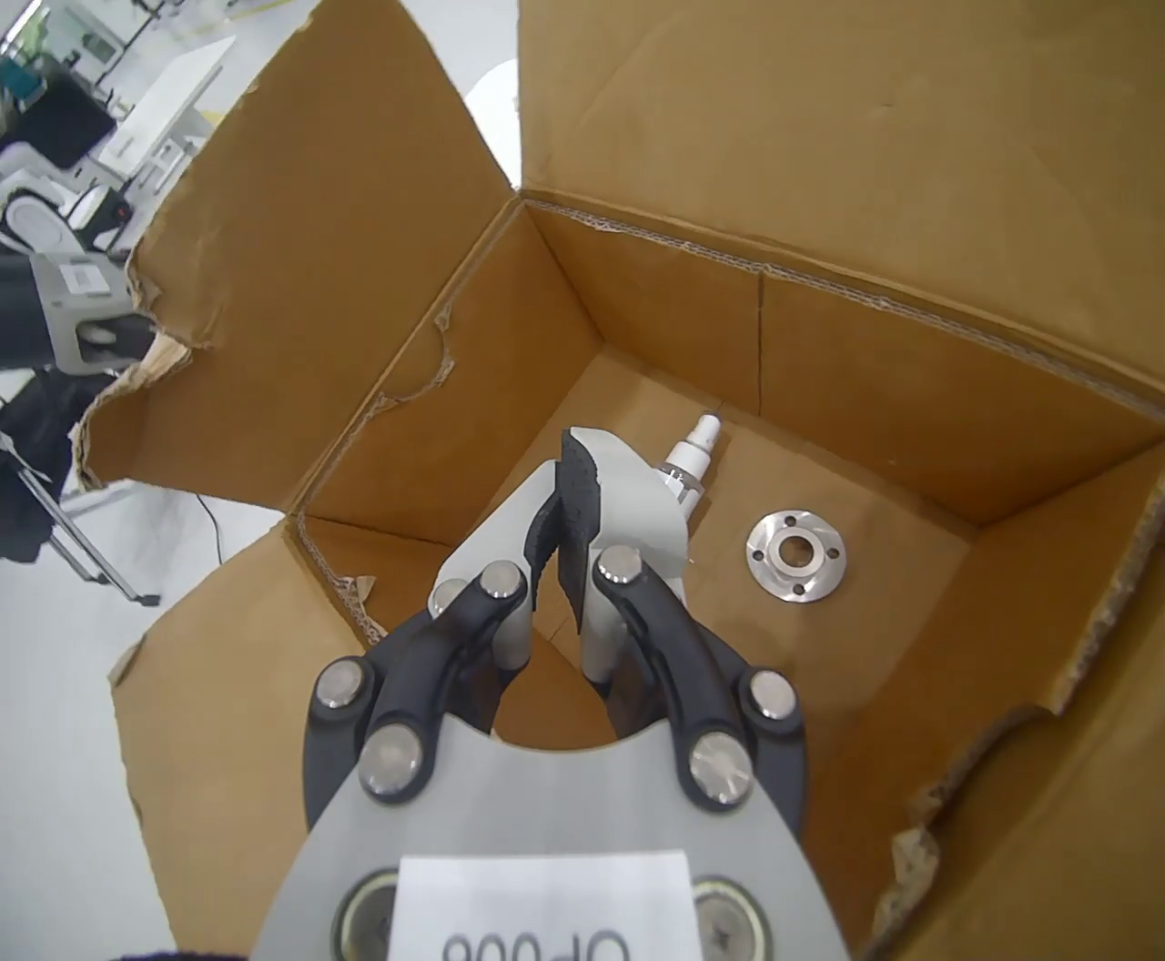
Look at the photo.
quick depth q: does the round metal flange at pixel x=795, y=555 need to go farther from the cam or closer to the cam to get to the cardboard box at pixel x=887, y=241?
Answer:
closer
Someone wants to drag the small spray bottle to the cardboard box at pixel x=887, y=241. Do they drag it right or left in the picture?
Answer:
right
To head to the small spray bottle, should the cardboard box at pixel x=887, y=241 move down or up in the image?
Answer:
down
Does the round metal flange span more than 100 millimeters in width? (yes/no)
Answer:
no
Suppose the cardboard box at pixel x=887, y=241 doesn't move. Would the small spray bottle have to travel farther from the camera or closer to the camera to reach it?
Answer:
closer
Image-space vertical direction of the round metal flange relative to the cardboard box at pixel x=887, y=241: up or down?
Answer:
down
